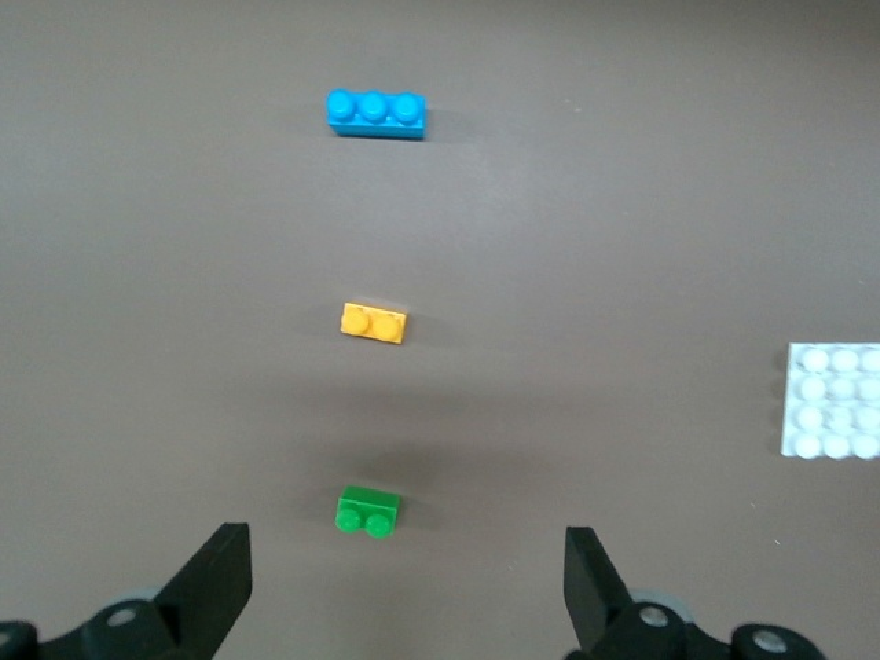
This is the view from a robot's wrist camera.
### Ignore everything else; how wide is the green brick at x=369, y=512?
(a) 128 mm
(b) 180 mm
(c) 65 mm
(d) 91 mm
c

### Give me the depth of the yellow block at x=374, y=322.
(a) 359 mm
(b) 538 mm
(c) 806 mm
b

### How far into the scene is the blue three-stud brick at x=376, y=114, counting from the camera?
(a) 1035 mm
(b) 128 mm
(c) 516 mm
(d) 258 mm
c

